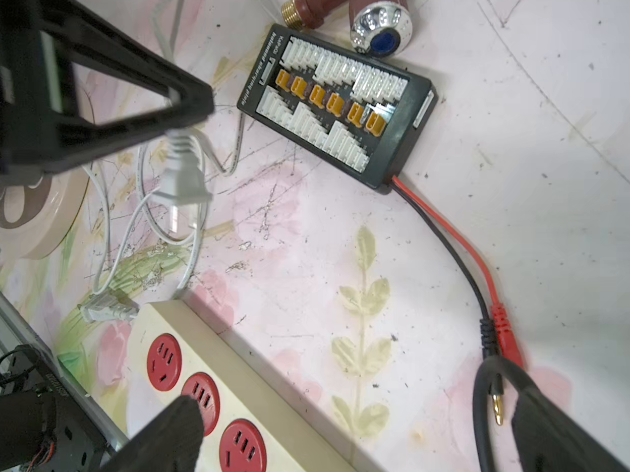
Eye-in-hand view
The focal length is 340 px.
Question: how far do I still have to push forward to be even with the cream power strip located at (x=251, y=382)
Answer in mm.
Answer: Approx. 97 millimeters.

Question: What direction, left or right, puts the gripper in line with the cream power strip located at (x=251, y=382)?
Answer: Left.

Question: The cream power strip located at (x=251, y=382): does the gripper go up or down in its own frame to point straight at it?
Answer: Down.

